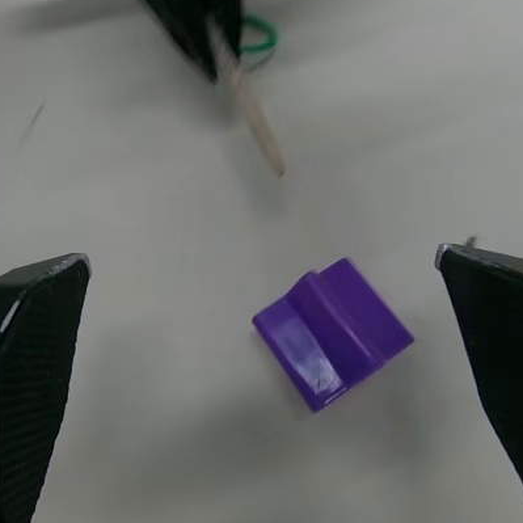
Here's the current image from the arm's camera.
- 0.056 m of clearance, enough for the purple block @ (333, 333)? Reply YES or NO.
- YES.
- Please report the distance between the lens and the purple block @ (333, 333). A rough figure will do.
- 13 cm.
